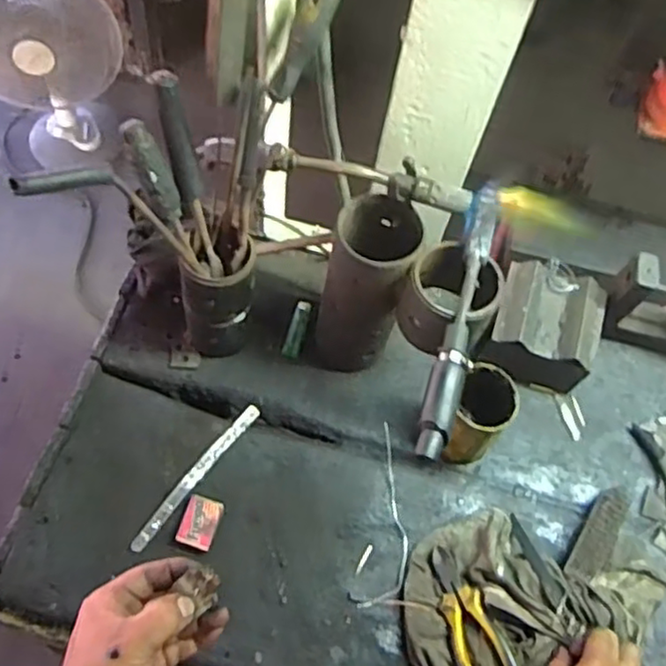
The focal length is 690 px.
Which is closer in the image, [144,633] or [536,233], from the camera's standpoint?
[144,633]

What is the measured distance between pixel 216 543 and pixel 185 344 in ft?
0.814

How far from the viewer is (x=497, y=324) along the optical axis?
2.752 ft

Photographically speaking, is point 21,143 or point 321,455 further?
point 21,143

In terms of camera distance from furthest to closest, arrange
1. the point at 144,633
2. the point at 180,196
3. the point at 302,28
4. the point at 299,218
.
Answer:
the point at 299,218
the point at 180,196
the point at 302,28
the point at 144,633

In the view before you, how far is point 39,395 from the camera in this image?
179.5cm

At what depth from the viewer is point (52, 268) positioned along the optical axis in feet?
6.447

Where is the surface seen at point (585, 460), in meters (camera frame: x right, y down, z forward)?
(0.303, 0.154, 0.846)

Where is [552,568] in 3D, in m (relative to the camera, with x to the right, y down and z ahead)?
(0.228, 0.246, 0.728)

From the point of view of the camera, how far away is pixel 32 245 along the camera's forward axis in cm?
196.6

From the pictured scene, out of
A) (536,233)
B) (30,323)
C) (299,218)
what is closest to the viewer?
(299,218)

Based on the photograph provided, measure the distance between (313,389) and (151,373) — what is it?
201 millimetres

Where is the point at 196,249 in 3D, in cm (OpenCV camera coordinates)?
(-15.0, -9.1, 74.8)

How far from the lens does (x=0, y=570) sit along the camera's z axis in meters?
0.711

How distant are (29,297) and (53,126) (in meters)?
0.625

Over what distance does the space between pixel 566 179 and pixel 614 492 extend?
3.185 ft

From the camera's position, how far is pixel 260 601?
73.0cm

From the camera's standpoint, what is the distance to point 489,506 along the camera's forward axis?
80.2 cm

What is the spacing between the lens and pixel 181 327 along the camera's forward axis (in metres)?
0.877

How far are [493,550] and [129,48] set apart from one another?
6.873 ft

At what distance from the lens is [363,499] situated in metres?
0.800

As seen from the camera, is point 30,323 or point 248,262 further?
point 30,323

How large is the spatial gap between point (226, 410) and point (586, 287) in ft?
1.536
